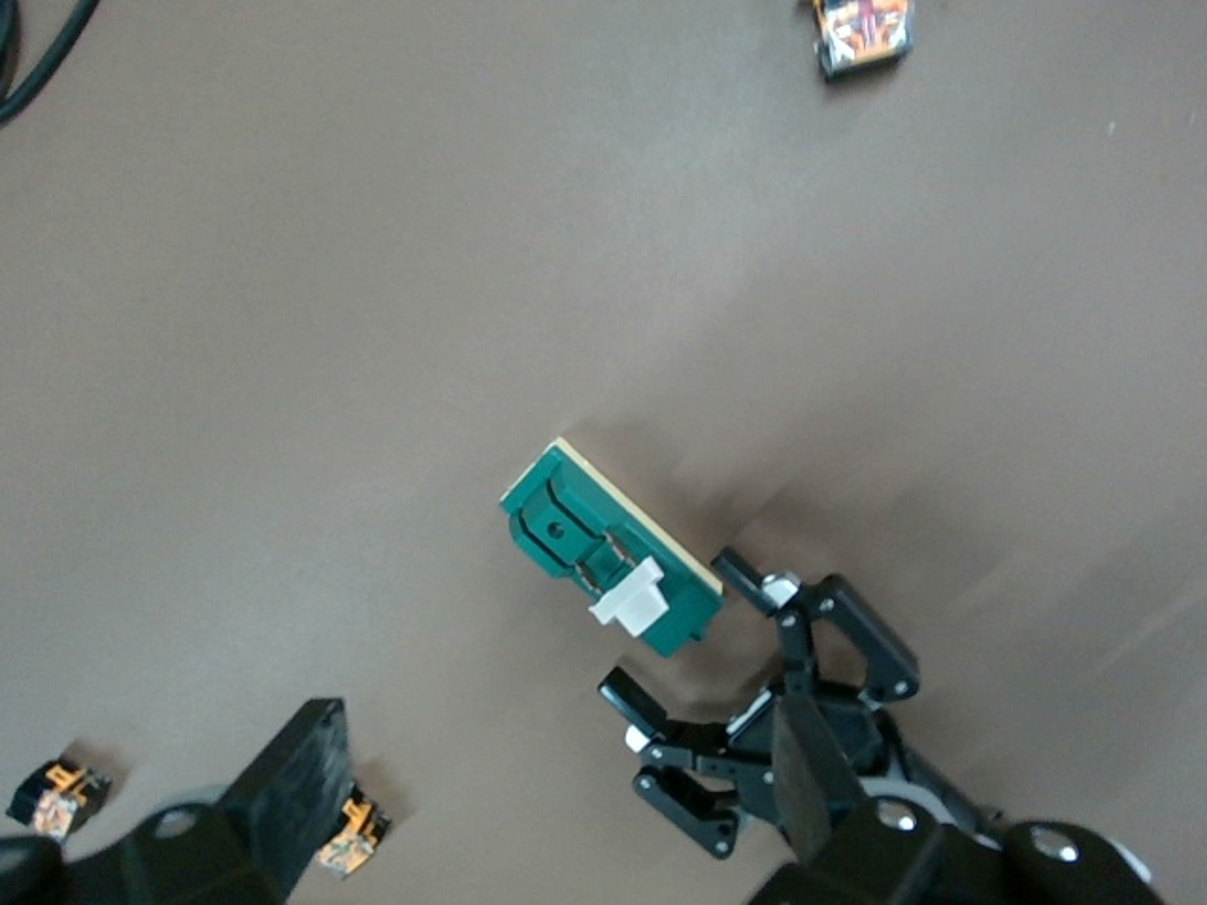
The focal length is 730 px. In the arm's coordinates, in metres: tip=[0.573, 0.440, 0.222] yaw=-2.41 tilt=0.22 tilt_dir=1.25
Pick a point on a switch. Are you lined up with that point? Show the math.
Switch: pixel (610, 551)
Going straight down, the gripper lands at: (665, 475)
Offset right in the picture ~ -0.024 m
Offset up in the picture ~ -0.032 m
Picture right, in the arm's axes = (cos(yaw), sin(yaw)) = (cos(-2.41), sin(-2.41)) = (-0.744, -0.668)
Picture up, in the arm's axes = (-sin(yaw), cos(yaw)) = (0.668, -0.744)
Move = offset right * picture right + offset up * picture up = -0.024 * (-0.744, -0.668) + (-0.032) * (0.668, -0.744) = (-0.004, 0.040) m
New position = tip + move = (0.573, 0.440) + (-0.004, 0.040) = (0.569, 0.480) m
Length of the move = sqrt((-0.004)**2 + 0.040**2) = 0.040 m
Lined up (within 0.02 m)? 0.040 >= 0.02, so no
